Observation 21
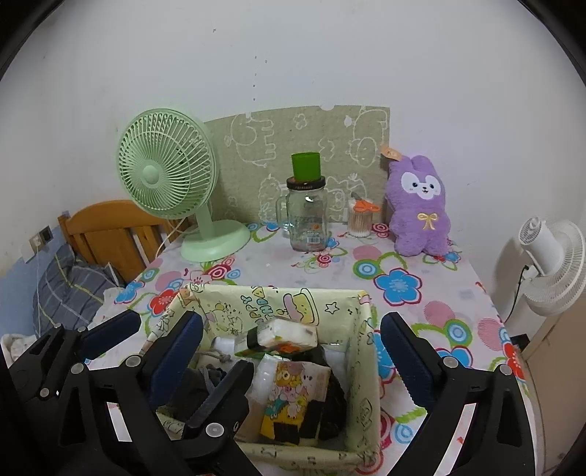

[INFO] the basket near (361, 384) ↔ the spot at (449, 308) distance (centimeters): 23.5
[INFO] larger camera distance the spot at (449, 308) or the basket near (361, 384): spot at (449, 308)
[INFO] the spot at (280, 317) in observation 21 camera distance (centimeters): 22.5
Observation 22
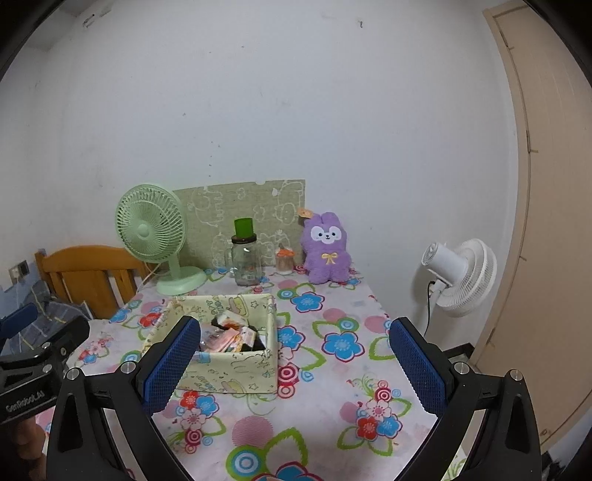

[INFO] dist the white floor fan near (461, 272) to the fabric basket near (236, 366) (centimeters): 71.5
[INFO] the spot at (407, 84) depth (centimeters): 56.7
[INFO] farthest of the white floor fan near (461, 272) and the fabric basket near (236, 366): white floor fan
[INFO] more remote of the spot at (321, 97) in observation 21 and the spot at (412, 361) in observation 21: spot at (321, 97) in observation 21
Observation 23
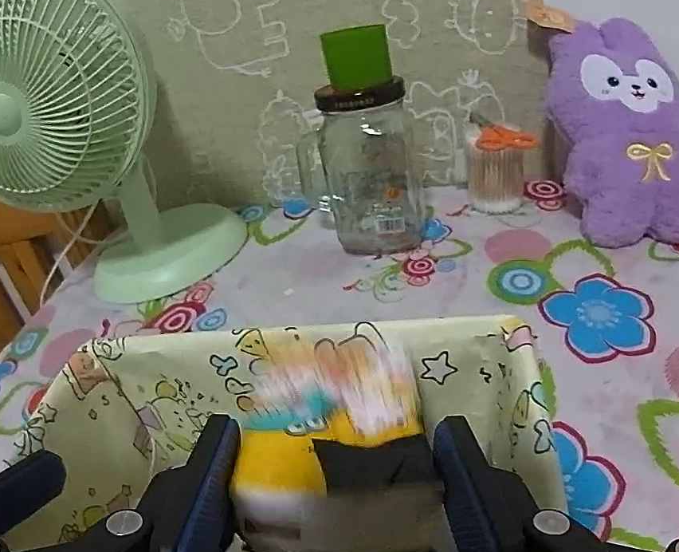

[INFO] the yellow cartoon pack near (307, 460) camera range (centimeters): 10.4
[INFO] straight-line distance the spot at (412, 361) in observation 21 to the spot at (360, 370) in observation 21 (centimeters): 8.9
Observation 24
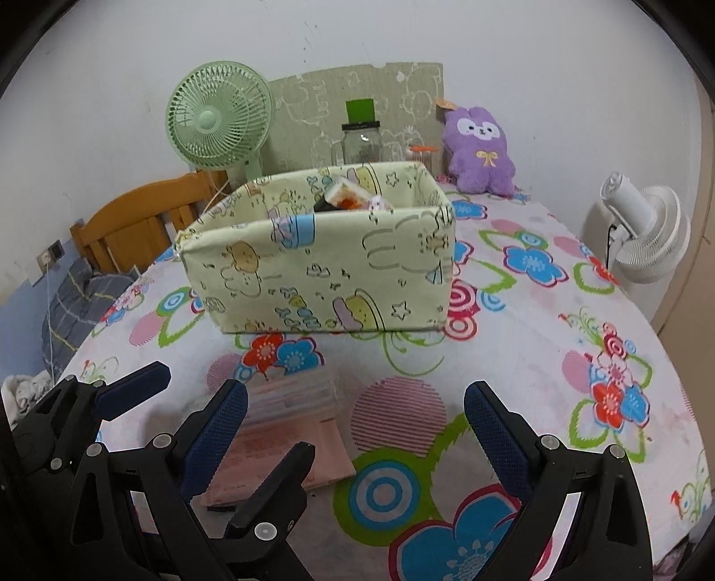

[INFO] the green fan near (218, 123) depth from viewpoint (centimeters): 34.0
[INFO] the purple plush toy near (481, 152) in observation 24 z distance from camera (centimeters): 41.4
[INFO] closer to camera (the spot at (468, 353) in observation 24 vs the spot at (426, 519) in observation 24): spot at (426, 519) in observation 24
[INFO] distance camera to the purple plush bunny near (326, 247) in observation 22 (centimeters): 63.4
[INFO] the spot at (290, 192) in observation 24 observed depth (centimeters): 28.1
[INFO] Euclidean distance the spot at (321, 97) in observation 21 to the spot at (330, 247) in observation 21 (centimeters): 32.9
